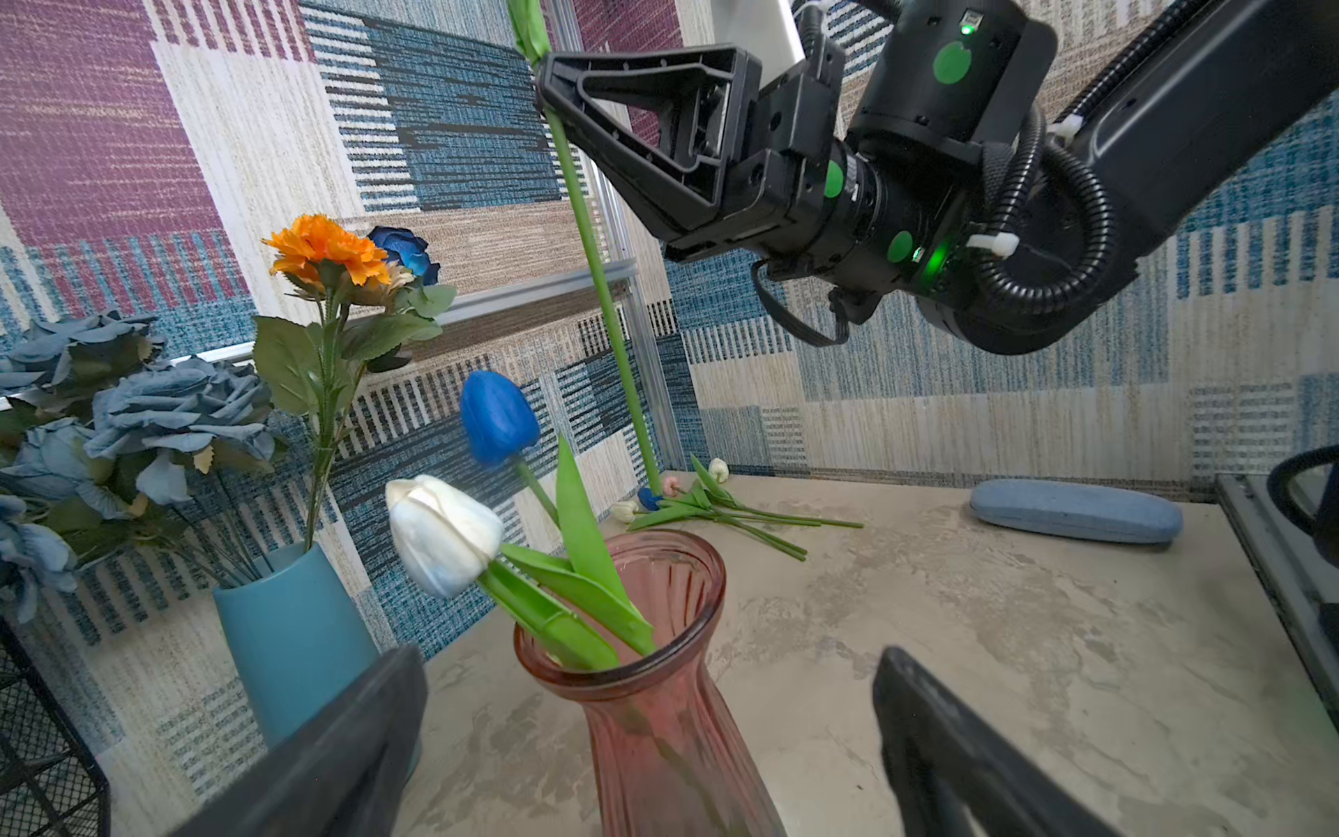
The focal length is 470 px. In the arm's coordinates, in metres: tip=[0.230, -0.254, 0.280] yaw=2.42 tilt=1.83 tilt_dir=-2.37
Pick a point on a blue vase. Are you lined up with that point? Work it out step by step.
Blue vase: pixel (300, 640)
Going straight down, the gripper lands: below the picture
Offset right in the picture ≈ -0.299 m
Offset up in the picture ≈ 0.246 m
Picture right, in the arm's axes = (cos(yaw), sin(yaw)) = (cos(2.42), sin(2.42)) = (-0.751, 0.661)
Picture up, in the arm's axes = (-sin(yaw), cos(yaw)) = (-0.661, -0.751)
Move = offset right × picture right + offset up × picture up = -0.299 × (-0.751, 0.661) + 0.246 × (-0.661, -0.751) = (0.062, -0.382) m
New position = tip + move = (0.230, -0.254) + (0.062, -0.382) = (0.292, -0.636) m
Distance to move = √(0.062² + (-0.382)²) = 0.387 m
Lined up (within 0.02 m)? 0.387 ≥ 0.02, so no
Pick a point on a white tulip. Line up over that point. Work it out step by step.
White tulip: pixel (443, 527)
Going straight down, the gripper lands: below the picture
Offset right in the picture ≈ -0.066 m
Offset up in the picture ≈ 0.072 m
Picture right, in the arm's axes = (cos(yaw), sin(yaw)) = (cos(2.42), sin(2.42)) = (-0.751, 0.661)
Picture up, in the arm's axes = (-sin(yaw), cos(yaw)) = (-0.661, -0.751)
Move = offset right × picture right + offset up × picture up = -0.066 × (-0.751, 0.661) + 0.072 × (-0.661, -0.751) = (0.002, -0.098) m
New position = tip + move = (0.230, -0.254) + (0.002, -0.098) = (0.232, -0.352) m
Distance to move = √(0.002² + (-0.098)²) = 0.098 m
Lined up to begin with (within 0.02 m)? 0.098 ≥ 0.02, so no
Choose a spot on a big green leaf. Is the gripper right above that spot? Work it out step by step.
Big green leaf: pixel (286, 353)
Going straight down, the gripper lands: below the picture
Offset right in the picture ≈ -0.262 m
Offset up in the picture ≈ 0.297 m
Picture right, in the arm's axes = (cos(yaw), sin(yaw)) = (cos(2.42), sin(2.42)) = (-0.751, 0.661)
Picture up, in the arm's axes = (-sin(yaw), cos(yaw)) = (-0.661, -0.751)
Move = offset right × picture right + offset up × picture up = -0.262 × (-0.751, 0.661) + 0.297 × (-0.661, -0.751) = (0.000, -0.396) m
New position = tip + move = (0.230, -0.254) + (0.000, -0.396) = (0.230, -0.650) m
Distance to move = √(0.000² + (-0.396)²) = 0.396 m
Lined up (within 0.02 m)? 0.396 ≥ 0.02, so no
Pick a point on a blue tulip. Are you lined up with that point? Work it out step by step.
Blue tulip: pixel (499, 420)
Going straight down, the gripper lands: below the picture
Offset right in the picture ≈ -0.056 m
Offset up in the picture ≈ 0.129 m
Picture right, in the arm's axes = (cos(yaw), sin(yaw)) = (cos(2.42), sin(2.42)) = (-0.751, 0.661)
Picture up, in the arm's axes = (-sin(yaw), cos(yaw)) = (-0.661, -0.751)
Move = offset right × picture right + offset up × picture up = -0.056 × (-0.751, 0.661) + 0.129 × (-0.661, -0.751) = (-0.043, -0.134) m
New position = tip + move = (0.230, -0.254) + (-0.043, -0.134) = (0.187, -0.388) m
Distance to move = √((-0.043)² + (-0.134)²) = 0.141 m
Lined up (within 0.02 m)? 0.141 ≥ 0.02, so no
